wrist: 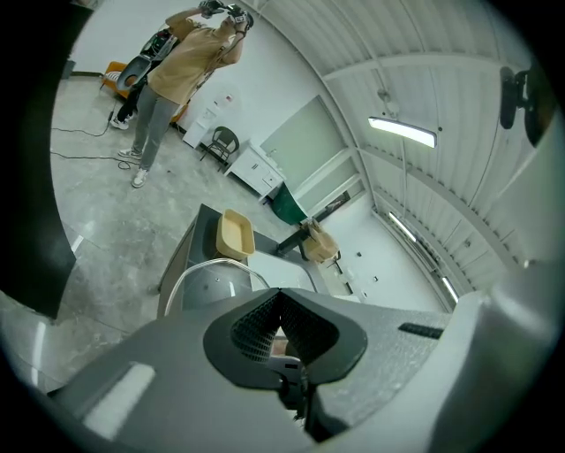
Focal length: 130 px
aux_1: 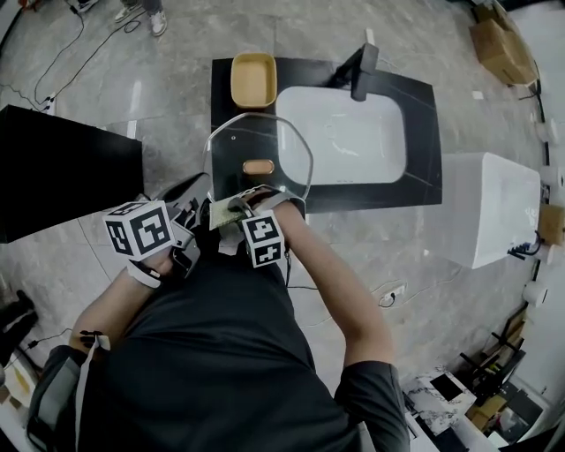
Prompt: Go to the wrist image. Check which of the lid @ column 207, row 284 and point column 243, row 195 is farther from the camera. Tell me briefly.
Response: Farther: point column 243, row 195

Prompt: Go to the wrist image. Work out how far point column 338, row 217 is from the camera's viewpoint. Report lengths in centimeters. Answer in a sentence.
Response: It's roughly 452cm from the lens.

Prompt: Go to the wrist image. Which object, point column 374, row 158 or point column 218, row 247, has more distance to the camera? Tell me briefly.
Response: point column 374, row 158

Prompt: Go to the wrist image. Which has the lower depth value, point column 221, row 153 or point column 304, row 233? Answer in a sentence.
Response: Point column 304, row 233 is closest.

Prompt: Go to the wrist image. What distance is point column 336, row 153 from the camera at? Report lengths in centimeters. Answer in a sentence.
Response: That's 322cm.

